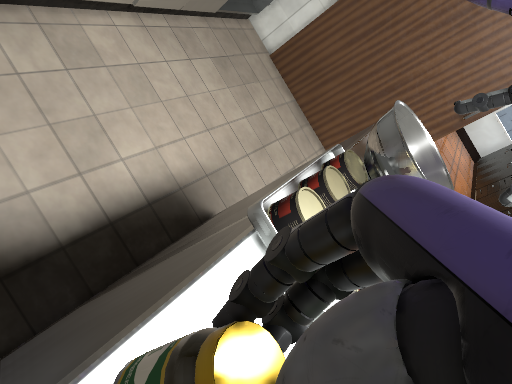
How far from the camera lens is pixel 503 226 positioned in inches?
4.86

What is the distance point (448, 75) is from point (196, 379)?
2.75 metres

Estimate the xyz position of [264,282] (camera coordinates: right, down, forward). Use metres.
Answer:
(0.006, 0.059, 0.277)

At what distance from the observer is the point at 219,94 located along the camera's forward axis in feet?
7.69

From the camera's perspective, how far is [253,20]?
10.084 feet

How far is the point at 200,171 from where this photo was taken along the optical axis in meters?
1.94

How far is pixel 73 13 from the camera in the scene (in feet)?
5.78

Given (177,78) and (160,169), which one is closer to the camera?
(160,169)

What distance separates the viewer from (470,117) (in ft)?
8.50

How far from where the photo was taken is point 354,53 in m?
2.78

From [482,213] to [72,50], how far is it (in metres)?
1.82

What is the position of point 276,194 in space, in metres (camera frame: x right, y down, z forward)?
(0.031, 0.004, 0.632)

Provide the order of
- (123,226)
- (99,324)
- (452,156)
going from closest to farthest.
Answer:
(99,324), (123,226), (452,156)

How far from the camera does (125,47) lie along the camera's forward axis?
1.92 metres

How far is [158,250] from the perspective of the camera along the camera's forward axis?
5.125ft

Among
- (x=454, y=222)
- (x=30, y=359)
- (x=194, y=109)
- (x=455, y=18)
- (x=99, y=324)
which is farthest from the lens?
(x=455, y=18)

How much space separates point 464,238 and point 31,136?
1.49 meters

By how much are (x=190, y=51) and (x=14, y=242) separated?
1478 mm

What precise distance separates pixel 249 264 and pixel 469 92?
2.50 meters

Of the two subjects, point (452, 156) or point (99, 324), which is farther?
point (452, 156)

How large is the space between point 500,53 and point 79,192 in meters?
2.37

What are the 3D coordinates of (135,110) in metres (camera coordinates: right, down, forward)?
(-0.510, -0.345, 1.790)

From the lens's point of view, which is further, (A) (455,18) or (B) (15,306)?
(A) (455,18)
